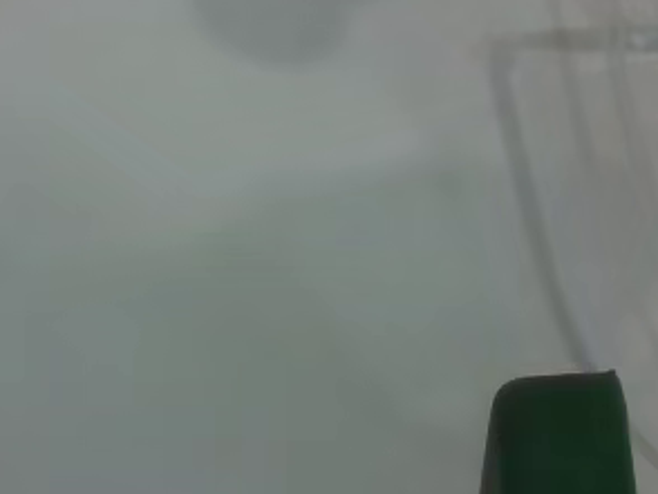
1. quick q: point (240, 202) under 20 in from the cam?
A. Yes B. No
A
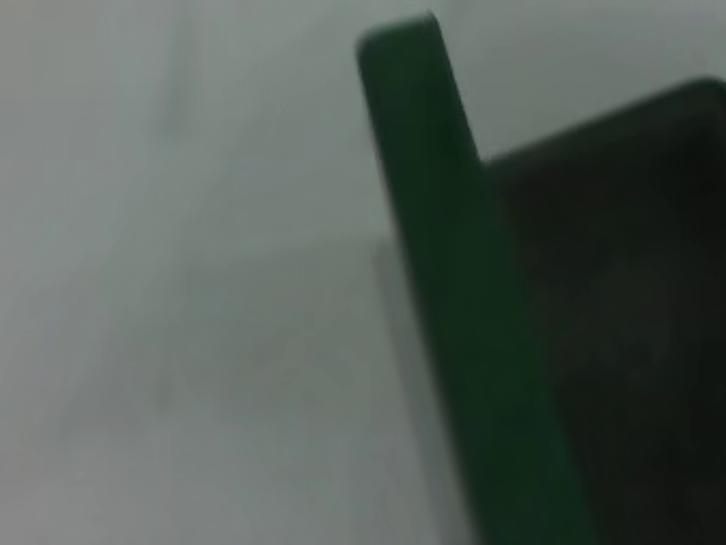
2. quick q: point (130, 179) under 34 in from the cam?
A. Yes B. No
A
